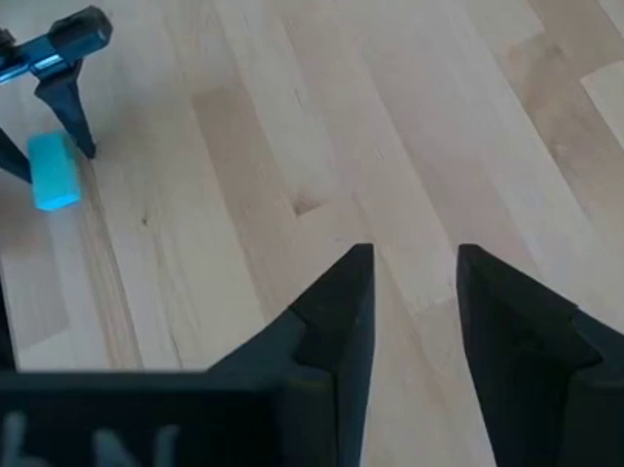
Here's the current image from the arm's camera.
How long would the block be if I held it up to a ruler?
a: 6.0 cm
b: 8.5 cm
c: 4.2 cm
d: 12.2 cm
a
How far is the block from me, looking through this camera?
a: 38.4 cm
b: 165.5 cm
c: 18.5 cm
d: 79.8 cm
a
